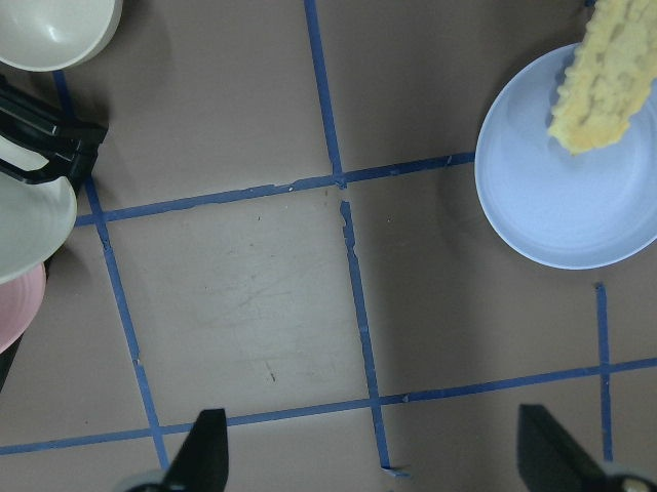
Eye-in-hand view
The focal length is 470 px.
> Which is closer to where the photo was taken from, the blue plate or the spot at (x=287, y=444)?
The blue plate.
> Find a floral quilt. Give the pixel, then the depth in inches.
Not found.
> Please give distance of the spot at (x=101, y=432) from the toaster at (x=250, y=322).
No toaster visible.
